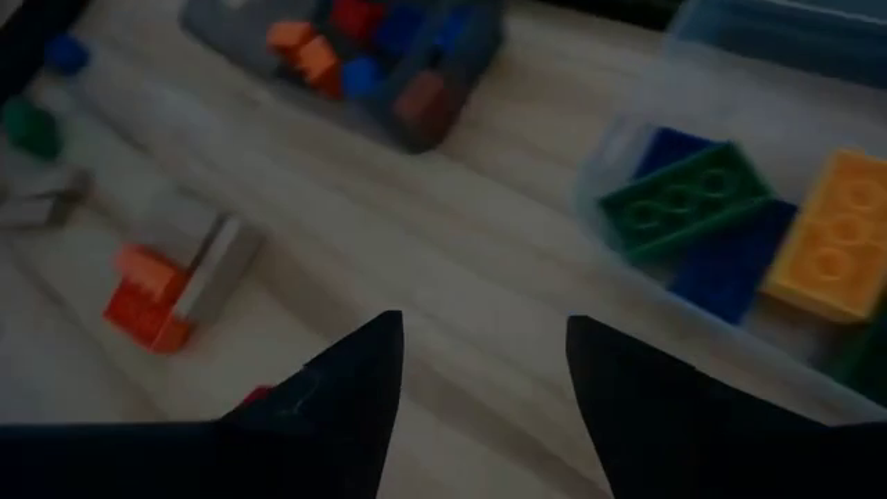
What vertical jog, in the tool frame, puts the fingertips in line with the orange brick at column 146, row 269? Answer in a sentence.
You'd move 6.8 cm down.
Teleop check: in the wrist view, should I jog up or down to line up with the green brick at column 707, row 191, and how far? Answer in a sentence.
Shift 1.2 cm up to line up.
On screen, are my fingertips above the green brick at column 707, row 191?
No.
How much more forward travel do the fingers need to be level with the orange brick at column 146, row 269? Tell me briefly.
19.7 cm along the approach axis.
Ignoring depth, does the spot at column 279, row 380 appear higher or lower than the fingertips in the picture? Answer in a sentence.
The spot at column 279, row 380 is lower in the picture.
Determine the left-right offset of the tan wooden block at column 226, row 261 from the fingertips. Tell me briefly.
From here, 16.4 cm left.
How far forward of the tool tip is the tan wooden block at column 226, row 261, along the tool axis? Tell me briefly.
The tan wooden block at column 226, row 261: 19.4 cm.
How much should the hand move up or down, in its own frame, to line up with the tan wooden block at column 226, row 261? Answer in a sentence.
Move 6.1 cm down.
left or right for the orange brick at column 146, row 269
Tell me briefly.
Left, as far as I can tell.
